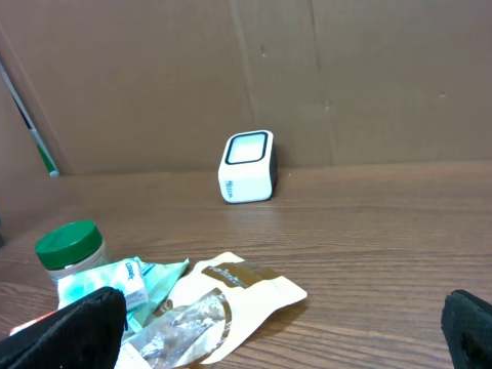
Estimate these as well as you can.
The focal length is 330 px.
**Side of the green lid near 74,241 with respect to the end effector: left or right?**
left

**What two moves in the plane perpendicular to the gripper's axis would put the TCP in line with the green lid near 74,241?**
left by 241 mm, then down by 143 mm

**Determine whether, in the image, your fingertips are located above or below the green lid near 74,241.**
below

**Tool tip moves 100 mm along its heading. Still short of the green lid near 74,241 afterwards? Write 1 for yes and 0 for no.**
1

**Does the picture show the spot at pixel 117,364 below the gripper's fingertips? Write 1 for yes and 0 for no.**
1

